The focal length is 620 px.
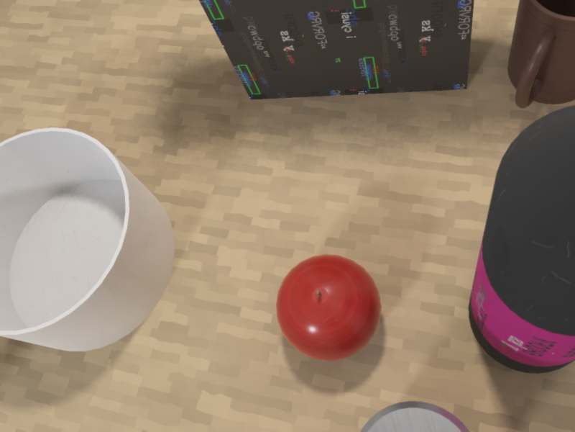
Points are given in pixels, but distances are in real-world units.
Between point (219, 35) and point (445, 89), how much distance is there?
0.663 feet

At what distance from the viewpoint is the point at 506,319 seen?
341 millimetres

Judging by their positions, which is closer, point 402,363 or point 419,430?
point 419,430

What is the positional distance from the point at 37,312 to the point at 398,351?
0.320 m

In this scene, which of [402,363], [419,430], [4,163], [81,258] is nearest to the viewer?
[419,430]

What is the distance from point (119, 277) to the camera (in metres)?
0.464

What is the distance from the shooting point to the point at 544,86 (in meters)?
0.499

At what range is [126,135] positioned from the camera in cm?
60.6

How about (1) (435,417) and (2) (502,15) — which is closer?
(1) (435,417)

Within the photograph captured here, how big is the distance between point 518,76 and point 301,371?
0.301m

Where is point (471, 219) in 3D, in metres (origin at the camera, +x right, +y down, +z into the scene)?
(0.149, 0.003, 0.501)

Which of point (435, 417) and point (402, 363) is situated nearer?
point (435, 417)

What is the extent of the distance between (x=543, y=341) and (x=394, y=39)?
26.0cm

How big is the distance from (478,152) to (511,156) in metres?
0.268

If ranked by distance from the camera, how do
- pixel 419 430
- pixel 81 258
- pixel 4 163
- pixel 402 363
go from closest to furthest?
pixel 419 430 → pixel 402 363 → pixel 4 163 → pixel 81 258

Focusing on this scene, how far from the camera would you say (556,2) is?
50.5 cm

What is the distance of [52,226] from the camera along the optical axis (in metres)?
0.582

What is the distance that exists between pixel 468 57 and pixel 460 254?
0.520 feet

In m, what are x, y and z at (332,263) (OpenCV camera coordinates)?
(0.032, 0.034, 0.445)

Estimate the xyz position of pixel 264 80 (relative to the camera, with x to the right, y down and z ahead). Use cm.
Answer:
(-2.1, -12.1, 55.4)

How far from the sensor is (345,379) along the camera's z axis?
0.478 meters

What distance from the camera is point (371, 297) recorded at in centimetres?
44.0

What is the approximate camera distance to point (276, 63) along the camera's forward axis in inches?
20.75
